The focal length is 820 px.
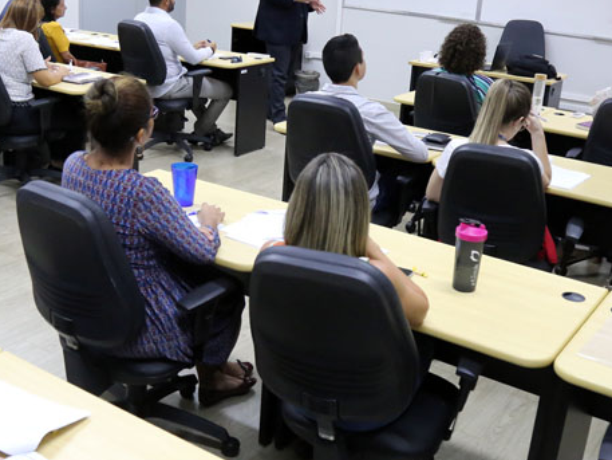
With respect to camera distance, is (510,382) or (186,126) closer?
(510,382)

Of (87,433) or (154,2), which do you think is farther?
(154,2)

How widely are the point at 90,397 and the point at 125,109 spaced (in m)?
0.91

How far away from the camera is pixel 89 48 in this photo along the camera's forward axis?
6.96 meters

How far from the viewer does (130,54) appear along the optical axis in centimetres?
595

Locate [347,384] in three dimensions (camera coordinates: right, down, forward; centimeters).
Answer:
(10, 38, 202)

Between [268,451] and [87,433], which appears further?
[268,451]

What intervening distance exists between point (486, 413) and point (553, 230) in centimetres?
122

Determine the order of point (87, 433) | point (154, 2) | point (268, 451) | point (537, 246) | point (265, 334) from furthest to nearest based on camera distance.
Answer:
point (154, 2)
point (537, 246)
point (268, 451)
point (265, 334)
point (87, 433)

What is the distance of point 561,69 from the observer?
756 cm

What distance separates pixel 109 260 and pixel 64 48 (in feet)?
14.3

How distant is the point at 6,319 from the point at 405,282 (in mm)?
2246

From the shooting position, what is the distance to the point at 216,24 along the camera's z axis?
9703 mm

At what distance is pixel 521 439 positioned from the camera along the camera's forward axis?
3054mm

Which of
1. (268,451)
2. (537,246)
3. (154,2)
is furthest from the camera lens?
(154,2)

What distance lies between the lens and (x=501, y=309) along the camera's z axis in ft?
7.64

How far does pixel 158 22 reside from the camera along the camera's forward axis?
19.4 ft

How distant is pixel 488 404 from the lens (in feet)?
10.7

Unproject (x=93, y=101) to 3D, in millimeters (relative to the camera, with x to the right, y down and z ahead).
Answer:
(-616, -371, 2333)

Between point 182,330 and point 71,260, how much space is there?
0.46 metres

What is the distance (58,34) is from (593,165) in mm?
4012

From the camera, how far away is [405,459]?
7.13ft

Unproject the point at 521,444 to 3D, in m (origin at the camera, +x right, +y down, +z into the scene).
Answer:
(0.77, 0.77, 3.02)
